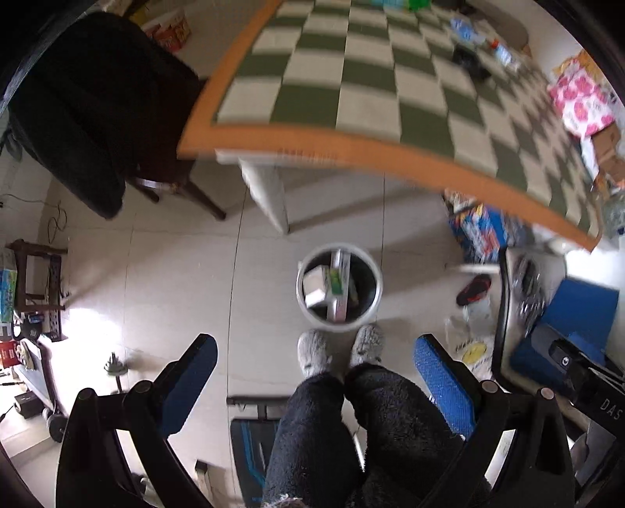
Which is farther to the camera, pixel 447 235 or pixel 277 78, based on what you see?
pixel 447 235

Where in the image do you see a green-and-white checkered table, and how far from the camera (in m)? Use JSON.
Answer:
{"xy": [312, 144], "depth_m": 0.224}

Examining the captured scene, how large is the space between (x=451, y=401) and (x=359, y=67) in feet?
1.188

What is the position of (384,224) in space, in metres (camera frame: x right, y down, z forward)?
(0.295, -0.178, 0.977)

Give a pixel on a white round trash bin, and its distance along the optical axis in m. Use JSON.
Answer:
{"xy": [374, 273], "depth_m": 0.695}

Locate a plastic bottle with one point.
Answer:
(504, 53)

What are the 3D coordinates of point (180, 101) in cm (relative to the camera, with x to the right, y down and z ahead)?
(-43.7, -53.9, 55.0)

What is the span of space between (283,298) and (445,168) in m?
0.790

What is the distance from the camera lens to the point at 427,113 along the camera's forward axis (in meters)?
0.231

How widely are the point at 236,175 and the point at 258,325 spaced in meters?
0.653

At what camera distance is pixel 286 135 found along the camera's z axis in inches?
8.74

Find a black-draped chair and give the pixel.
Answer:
[90,117]

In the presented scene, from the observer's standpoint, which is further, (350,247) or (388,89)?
(350,247)

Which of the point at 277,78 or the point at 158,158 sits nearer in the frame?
the point at 277,78

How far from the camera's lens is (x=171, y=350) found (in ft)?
2.916

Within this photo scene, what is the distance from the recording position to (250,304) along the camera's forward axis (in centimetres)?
92.5

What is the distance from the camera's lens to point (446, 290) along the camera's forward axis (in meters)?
0.962

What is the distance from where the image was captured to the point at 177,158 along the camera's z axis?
533mm

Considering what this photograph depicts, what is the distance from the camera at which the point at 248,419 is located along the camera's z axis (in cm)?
82.1

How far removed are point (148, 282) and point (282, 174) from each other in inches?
31.10

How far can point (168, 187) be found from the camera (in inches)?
21.02
